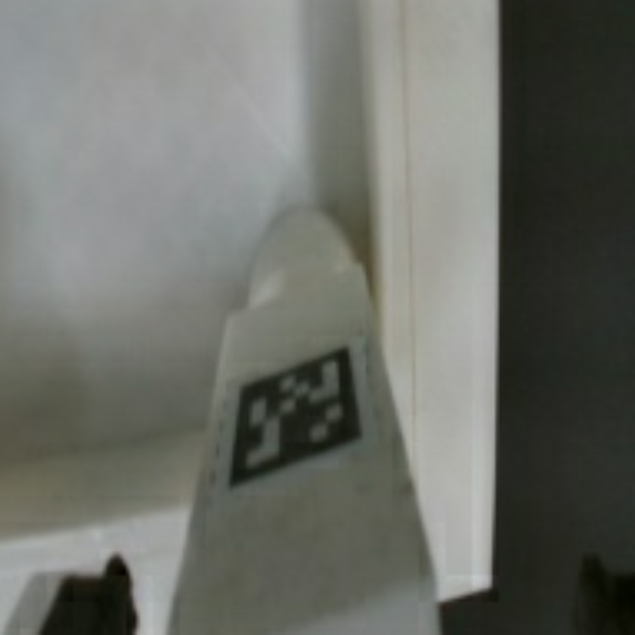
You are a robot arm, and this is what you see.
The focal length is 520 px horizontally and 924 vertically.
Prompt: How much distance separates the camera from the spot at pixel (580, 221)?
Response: Depth: 15.7 centimetres.

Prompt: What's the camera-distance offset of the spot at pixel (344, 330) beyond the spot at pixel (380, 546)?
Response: The spot at pixel (344, 330) is farther by 3.4 centimetres.

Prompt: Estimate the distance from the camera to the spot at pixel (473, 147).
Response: It's 12.1 centimetres away.

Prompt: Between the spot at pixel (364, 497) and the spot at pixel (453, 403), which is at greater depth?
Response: The spot at pixel (453, 403) is further away.

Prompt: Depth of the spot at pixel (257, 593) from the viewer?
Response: Roughly 6.5 centimetres from the viewpoint.

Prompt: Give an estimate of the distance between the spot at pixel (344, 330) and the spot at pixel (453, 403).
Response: Straight line: 4.8 centimetres.

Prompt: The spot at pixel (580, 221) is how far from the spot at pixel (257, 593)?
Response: That's roughly 13.0 centimetres.

